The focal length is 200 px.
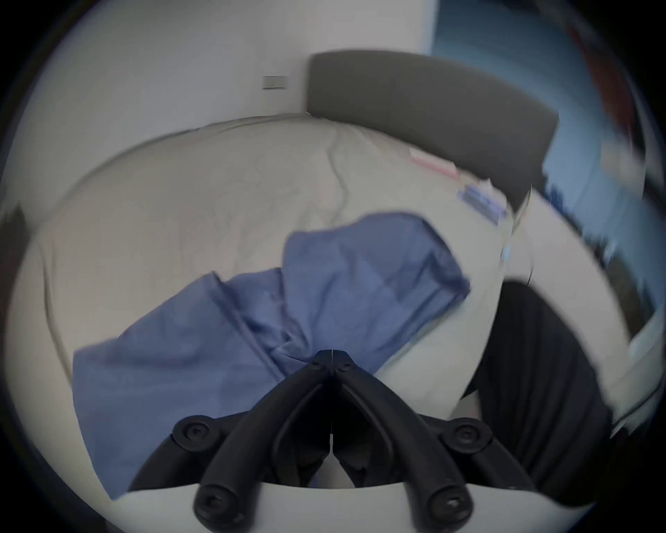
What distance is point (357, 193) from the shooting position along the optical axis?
1.353 feet

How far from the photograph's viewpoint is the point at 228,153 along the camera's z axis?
1.520 feet

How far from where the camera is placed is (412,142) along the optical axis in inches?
30.98

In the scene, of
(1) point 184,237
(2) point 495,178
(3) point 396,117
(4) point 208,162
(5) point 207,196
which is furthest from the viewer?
(3) point 396,117

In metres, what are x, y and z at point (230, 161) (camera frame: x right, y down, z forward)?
(-0.272, -0.280, 0.426)

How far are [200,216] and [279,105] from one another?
4.473ft

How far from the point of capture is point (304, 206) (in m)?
0.337

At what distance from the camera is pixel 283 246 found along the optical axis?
10.38 inches

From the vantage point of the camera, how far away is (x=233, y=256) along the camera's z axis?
234mm

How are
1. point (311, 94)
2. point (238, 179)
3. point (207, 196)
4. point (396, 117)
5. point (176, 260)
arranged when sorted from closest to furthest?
point (176, 260)
point (207, 196)
point (238, 179)
point (396, 117)
point (311, 94)

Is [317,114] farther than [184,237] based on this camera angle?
Yes

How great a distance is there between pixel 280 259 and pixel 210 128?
3.180ft

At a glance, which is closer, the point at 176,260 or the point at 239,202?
the point at 176,260

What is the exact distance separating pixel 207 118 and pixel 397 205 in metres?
1.274

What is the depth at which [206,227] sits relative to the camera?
25.7 centimetres

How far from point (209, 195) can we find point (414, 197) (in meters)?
0.478

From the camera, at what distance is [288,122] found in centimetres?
89.5

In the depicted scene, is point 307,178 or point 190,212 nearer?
point 190,212

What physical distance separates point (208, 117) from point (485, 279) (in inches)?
59.97

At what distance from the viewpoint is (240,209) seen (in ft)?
0.979

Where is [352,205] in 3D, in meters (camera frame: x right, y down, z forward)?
(0.037, -0.122, 0.374)

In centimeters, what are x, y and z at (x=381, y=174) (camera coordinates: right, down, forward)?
(14.3, -27.8, 53.6)

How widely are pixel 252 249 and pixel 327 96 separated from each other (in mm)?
1323
